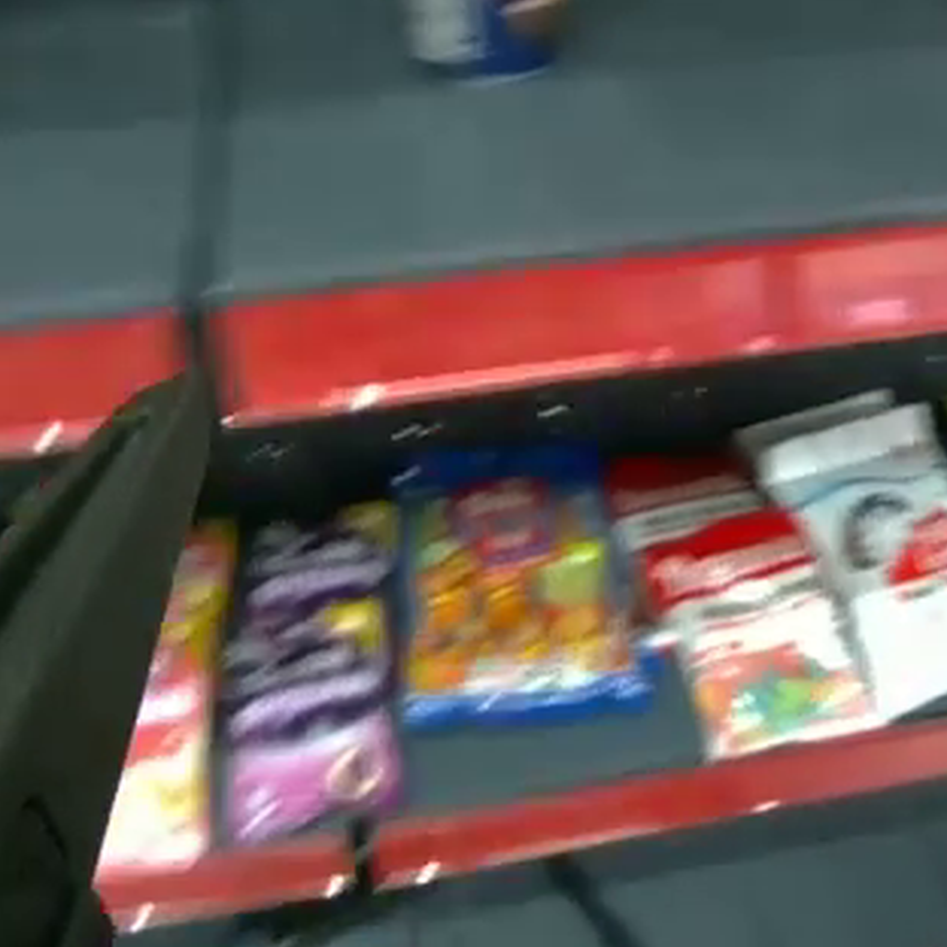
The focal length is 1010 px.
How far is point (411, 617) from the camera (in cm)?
68.9
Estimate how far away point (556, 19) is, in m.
0.453
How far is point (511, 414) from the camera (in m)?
0.803
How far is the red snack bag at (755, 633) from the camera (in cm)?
70.2
